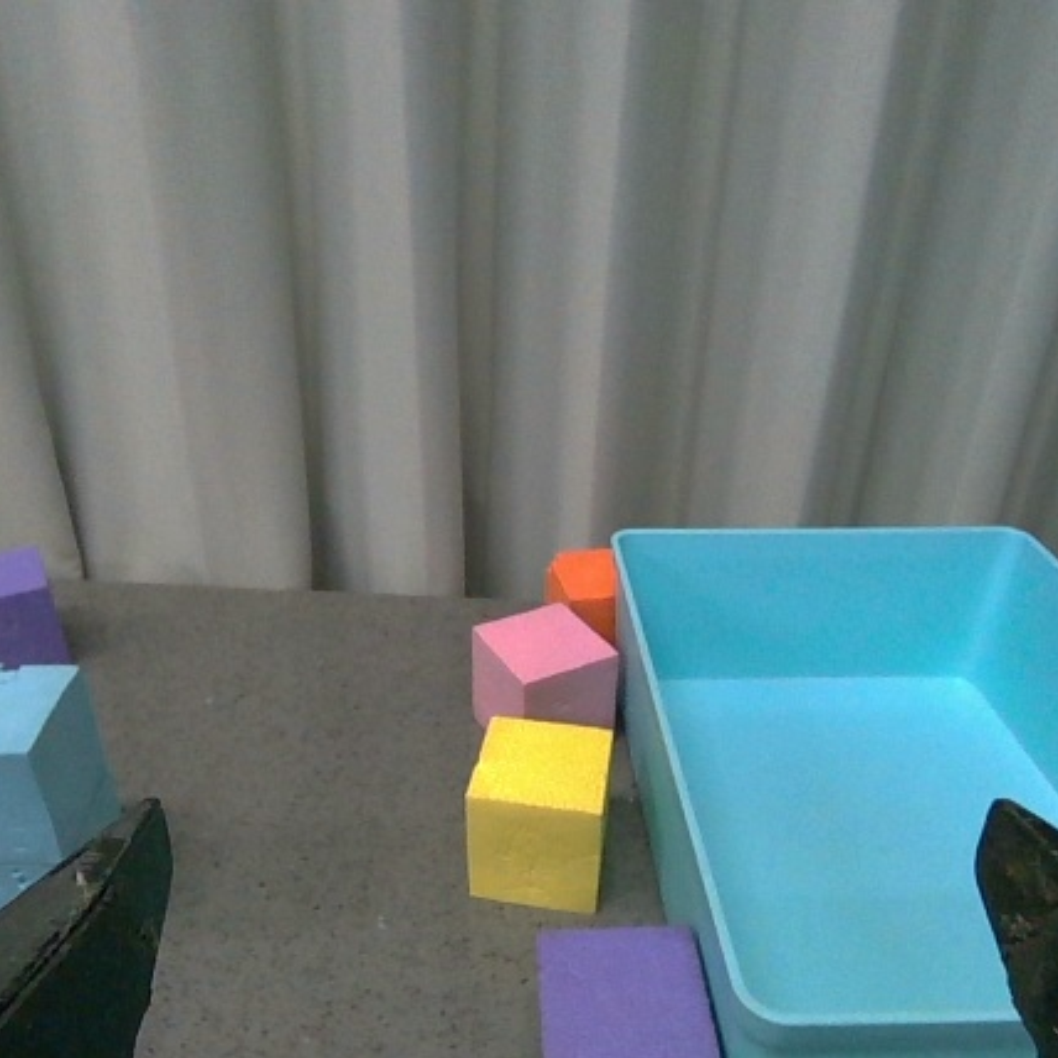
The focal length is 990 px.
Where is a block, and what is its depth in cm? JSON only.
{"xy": [624, 994], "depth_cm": 34.3}
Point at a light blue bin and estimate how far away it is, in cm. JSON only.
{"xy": [836, 690], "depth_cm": 60.2}
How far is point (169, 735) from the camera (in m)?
0.567
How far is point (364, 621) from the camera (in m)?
0.677
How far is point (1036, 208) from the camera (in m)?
0.554
